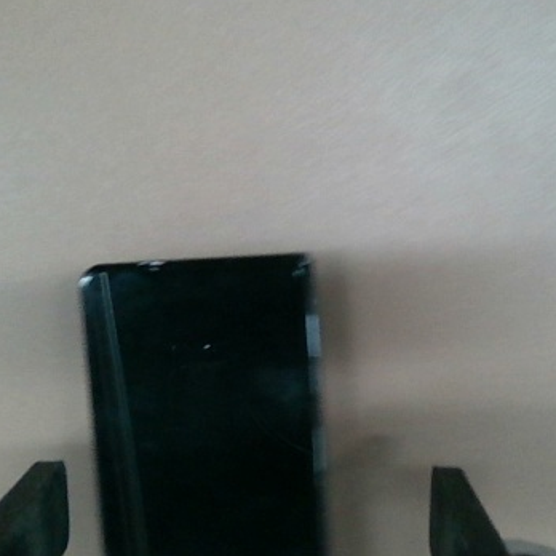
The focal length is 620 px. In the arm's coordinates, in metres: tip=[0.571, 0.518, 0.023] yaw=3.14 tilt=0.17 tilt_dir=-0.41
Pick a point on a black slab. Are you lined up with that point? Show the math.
Black slab: pixel (206, 436)
Going straight down, the gripper lands at: (261, 463)
Offset right in the image ≈ -0.016 m
Offset up in the image ≈ 0.007 m
Image right, in the arm's axes = (cos(yaw), sin(yaw)) = (cos(3.14), sin(3.14)) = (-1.000, 0.002)
Image up, in the arm's axes = (-sin(yaw), cos(yaw)) = (-0.002, -1.000)
Move = offset right × image right + offset up × image up = -0.016 × (-1.000, 0.002) + 0.007 × (-0.002, -1.000) = (0.016, -0.007) m
New position = tip + move = (0.571, 0.518) + (0.016, -0.007) = (0.587, 0.511) m
Length of the move = √(0.016² + (-0.007)²) = 0.017 m
Lined up (within 0.02 m)? 0.017 < 0.02, so yes
